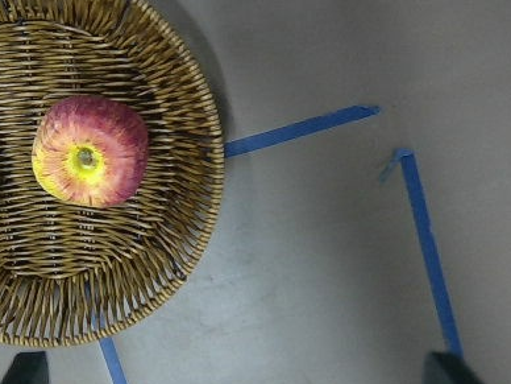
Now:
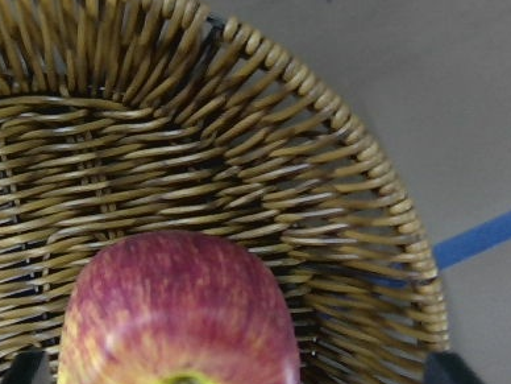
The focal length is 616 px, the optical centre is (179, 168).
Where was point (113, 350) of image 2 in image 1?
[57, 128]
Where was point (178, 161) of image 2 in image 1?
[115, 67]
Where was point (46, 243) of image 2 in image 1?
[42, 98]
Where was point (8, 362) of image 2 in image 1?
[13, 160]
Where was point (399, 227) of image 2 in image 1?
[208, 109]
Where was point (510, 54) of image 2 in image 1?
[294, 38]
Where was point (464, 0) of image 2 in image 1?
[272, 6]
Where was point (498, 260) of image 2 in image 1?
[280, 151]
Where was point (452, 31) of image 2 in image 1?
[265, 21]
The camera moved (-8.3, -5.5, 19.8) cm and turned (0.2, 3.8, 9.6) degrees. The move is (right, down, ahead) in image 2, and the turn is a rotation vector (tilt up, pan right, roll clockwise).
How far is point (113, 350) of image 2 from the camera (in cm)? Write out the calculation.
Match in image 1: (57, 128)
Lens distortion: small
Corrected for the turn = (57, 128) rotated by (-0.2, -3.8, -9.6) degrees = (9, 154)
Shift in y = 154 - 350 = -196 px
Pixels from centre = 154 - 168 = -14 px
Depth = (focal length × move down - pixels from centre × move ahead) / shift = (616 × (-5.5) - (-14) × 19.8) / (-196) = (-3388 - (-277.2)) / (-196) = -3110.8 / (-196) = 15.9 cm
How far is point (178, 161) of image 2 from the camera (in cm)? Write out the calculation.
Match in image 1: (115, 67)
Lens distortion: small
Corrected for the turn = (115, 67) rotated by (-0.2, -3.8, -9.6) degrees = (58, 84)
Shift in x = 58 - 178 = -120 px
Pixels from centre = 58 - 179 = -121 px
Depth = (focal length × move right - pixels from centre × move ahead) / shift = (616 × (-8.3) - (-121) × 19.8) / (-120) = (-5112.8 - (-2395.8)) / (-120) = -2717 / (-120) = 22.6 cm
